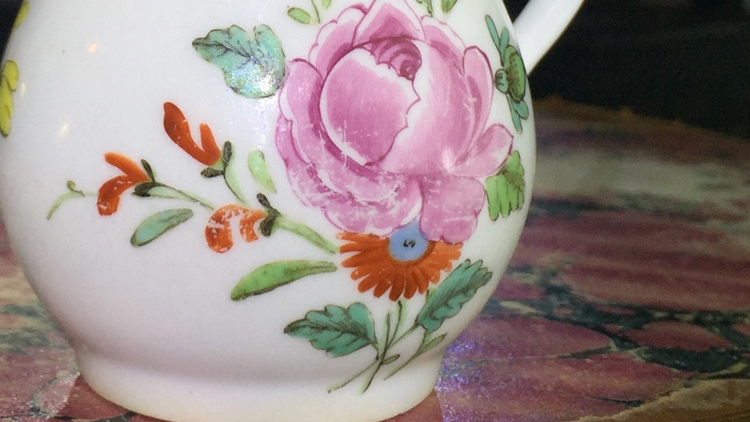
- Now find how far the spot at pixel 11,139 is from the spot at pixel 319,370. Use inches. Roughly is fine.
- About 2 inches.
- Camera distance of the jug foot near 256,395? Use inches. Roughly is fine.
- 10 inches or so.
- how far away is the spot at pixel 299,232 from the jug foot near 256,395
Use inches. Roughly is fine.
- Roughly 1 inch in a straight line.
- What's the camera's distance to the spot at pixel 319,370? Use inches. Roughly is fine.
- It's about 9 inches away.
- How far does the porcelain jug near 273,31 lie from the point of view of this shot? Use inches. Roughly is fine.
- The depth is 9 inches.
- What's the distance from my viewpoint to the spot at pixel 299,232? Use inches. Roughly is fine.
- 9 inches from the camera.
